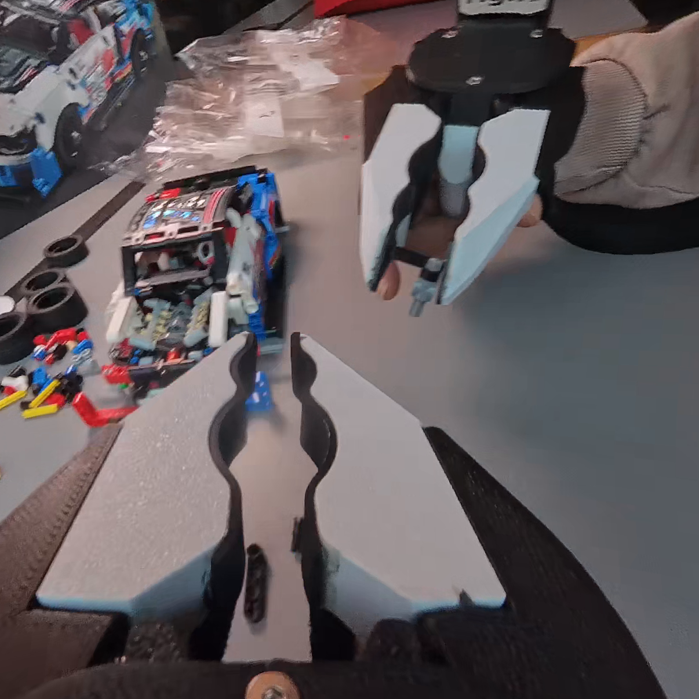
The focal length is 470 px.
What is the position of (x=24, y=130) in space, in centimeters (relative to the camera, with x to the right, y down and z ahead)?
(-37.5, -25.0, 49.8)

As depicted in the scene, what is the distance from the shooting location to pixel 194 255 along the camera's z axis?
34.2 centimetres

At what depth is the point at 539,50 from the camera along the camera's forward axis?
24.5 centimetres

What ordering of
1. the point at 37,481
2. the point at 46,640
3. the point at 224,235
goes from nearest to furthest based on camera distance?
the point at 46,640 < the point at 37,481 < the point at 224,235

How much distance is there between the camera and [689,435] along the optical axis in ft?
0.771

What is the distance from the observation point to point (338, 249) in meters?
0.389

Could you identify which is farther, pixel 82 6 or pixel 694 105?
pixel 82 6

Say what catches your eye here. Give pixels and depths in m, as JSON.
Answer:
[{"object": "part-built lego car", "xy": [207, 272], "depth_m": 0.289}]

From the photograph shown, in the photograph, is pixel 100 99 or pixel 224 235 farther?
pixel 100 99

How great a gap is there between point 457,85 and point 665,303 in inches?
6.82

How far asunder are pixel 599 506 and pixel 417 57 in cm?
22.7

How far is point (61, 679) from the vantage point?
0.045 metres

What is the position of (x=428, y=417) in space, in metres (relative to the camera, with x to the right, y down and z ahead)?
(0.038, 0.037, 0.254)

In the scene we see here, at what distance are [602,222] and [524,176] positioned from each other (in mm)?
163

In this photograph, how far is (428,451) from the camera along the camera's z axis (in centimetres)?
9.2

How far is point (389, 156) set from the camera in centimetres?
22.4

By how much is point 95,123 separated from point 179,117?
5.10 inches

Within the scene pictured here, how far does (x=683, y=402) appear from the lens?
24.9cm
